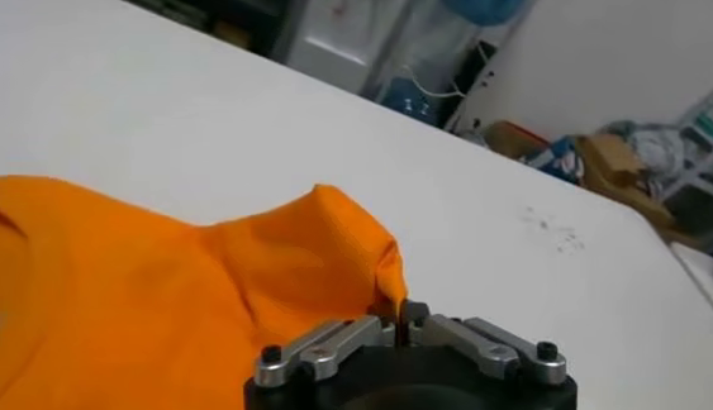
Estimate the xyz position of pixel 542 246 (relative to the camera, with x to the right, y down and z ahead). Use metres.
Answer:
(0.245, 0.054, 0.538)

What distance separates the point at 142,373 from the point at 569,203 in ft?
2.118

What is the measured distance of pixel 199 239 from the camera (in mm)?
295

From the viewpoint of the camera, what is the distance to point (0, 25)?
0.383m

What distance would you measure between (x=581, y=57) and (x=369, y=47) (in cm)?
109.9

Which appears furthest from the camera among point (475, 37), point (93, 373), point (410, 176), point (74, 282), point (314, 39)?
point (475, 37)

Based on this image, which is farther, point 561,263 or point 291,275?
point 561,263

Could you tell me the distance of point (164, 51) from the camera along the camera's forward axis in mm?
464

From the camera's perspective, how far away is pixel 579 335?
44.2 centimetres

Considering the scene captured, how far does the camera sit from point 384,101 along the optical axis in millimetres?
1784

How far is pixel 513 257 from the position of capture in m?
0.489

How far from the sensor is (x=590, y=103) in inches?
82.26

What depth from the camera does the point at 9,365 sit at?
21.6cm

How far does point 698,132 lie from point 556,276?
7.528 feet

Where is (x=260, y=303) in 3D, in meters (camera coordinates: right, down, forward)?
(-0.064, 0.065, 0.279)

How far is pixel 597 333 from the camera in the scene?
46.1cm

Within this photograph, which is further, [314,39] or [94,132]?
[314,39]

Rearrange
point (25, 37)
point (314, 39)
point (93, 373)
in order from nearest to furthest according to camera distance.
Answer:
point (93, 373) → point (25, 37) → point (314, 39)

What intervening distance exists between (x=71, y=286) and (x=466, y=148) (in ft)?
1.736

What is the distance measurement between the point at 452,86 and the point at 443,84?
0.099 meters

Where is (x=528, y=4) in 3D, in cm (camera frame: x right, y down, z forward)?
(59.2, -68.8, 141.2)

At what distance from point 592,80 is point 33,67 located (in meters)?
2.233

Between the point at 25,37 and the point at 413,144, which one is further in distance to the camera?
the point at 413,144
